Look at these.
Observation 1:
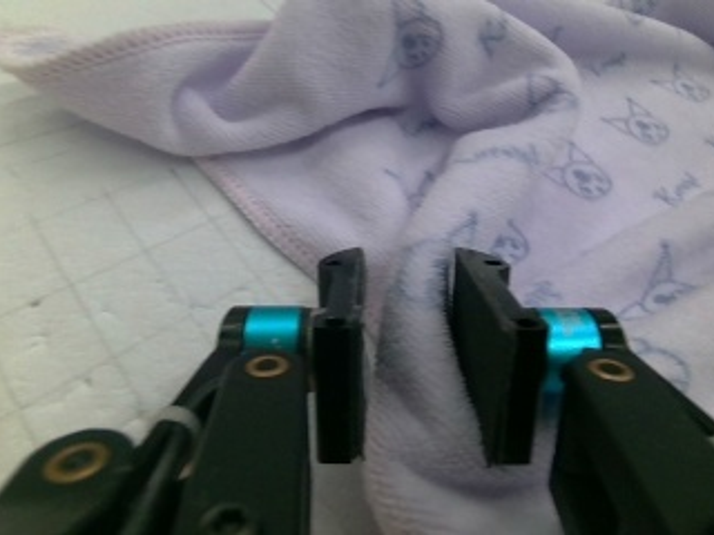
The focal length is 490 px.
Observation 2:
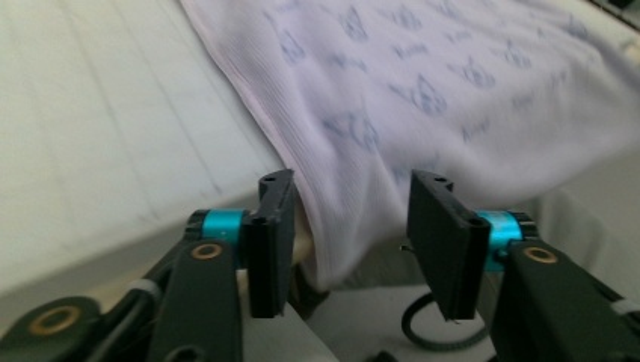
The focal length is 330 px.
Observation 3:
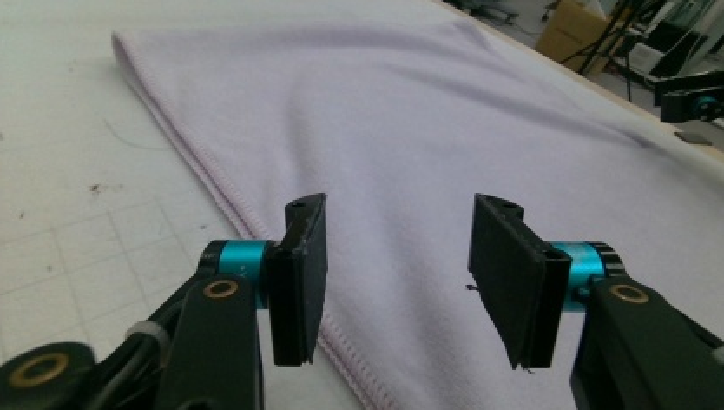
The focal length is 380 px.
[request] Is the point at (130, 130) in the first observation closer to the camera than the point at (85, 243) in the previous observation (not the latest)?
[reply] No
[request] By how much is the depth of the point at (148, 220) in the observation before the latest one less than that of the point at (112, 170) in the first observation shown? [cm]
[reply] 4.5
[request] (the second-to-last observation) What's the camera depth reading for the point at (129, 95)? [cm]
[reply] 12.5
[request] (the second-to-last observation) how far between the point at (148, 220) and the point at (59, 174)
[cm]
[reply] 3.2
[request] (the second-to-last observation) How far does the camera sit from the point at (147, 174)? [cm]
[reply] 10.8
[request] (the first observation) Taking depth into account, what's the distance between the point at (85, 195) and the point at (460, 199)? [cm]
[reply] 10.4
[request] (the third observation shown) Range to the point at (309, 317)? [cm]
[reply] 7.8
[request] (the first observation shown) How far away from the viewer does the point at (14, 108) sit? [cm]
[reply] 15.2
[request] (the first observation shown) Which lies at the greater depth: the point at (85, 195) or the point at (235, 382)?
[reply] point at (85, 195)
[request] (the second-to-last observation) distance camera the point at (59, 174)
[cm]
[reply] 10.0
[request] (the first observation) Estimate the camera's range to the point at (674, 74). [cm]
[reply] 20.8
